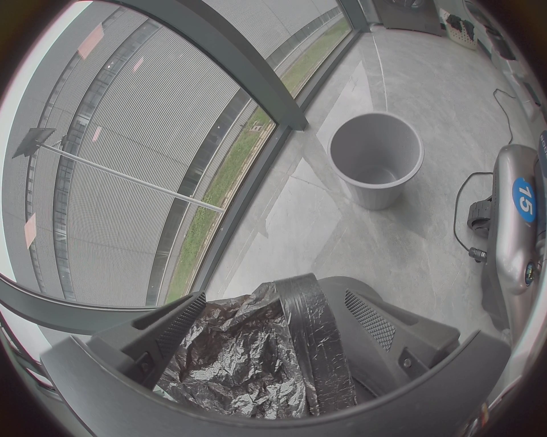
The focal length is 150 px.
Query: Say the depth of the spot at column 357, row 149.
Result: approx. 15.8 inches
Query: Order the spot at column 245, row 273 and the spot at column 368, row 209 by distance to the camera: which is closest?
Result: the spot at column 368, row 209
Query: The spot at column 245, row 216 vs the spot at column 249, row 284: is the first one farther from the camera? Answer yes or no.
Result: yes
